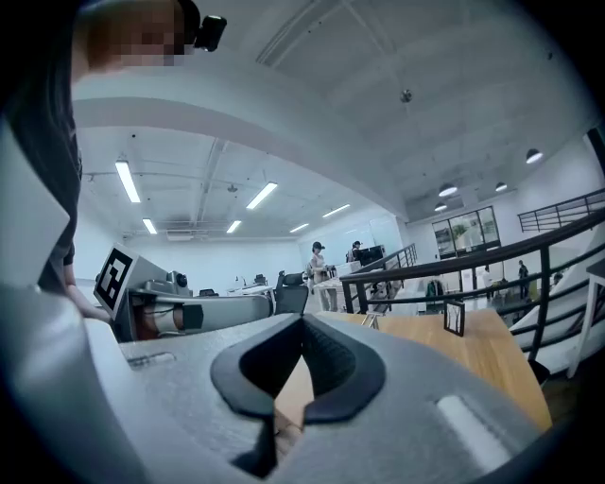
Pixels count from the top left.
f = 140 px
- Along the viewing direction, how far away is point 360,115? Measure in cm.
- 205.1 cm
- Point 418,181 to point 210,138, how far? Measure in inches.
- 265.4 in
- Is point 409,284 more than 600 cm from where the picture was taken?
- no
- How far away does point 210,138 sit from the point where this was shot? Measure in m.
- 1.779 m
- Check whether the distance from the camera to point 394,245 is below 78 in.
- no
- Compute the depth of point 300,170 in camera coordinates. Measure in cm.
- 348.6 cm
